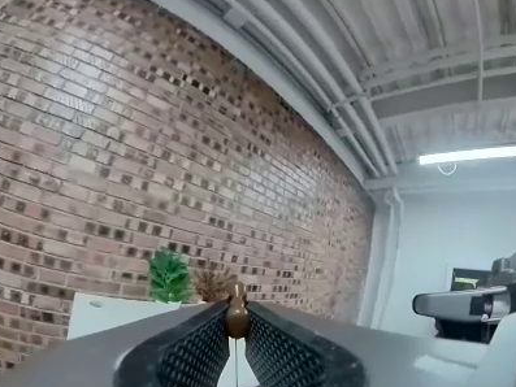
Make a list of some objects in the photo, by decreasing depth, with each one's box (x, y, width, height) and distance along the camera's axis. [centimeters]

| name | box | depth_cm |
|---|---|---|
| green plant | [194, 262, 43, 41] | 83.4 |
| green plant | [149, 249, 42, 54] | 72.7 |

